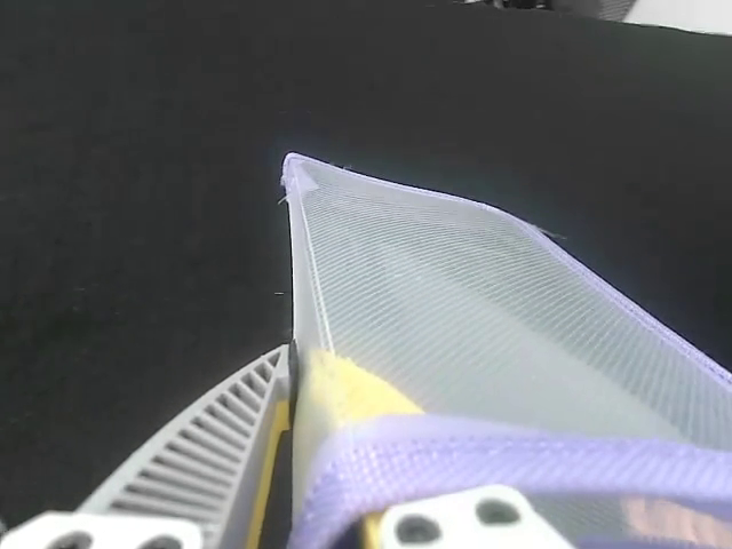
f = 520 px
If you stretched a string from pixel (x=500, y=333) straight to pixel (x=124, y=483), how long would it be?
16.2 cm
Kindly provide the distance between pixel (x=355, y=494) and pixel (x=211, y=25).
30.9 cm
From the camera, how far is pixel (x=325, y=72)?
31.3 cm
which of pixel (x=355, y=494) and pixel (x=403, y=277) does the camera see from farther away
Pixel (x=403, y=277)
distance camera pixel (x=211, y=25)
31.6 cm
Can you tell how much farther the camera is from pixel (x=500, y=333) than from pixel (x=124, y=483)?
13.1 cm
Estimate the real-world distance between pixel (x=325, y=72) and pixel (x=143, y=65).
10.4 cm
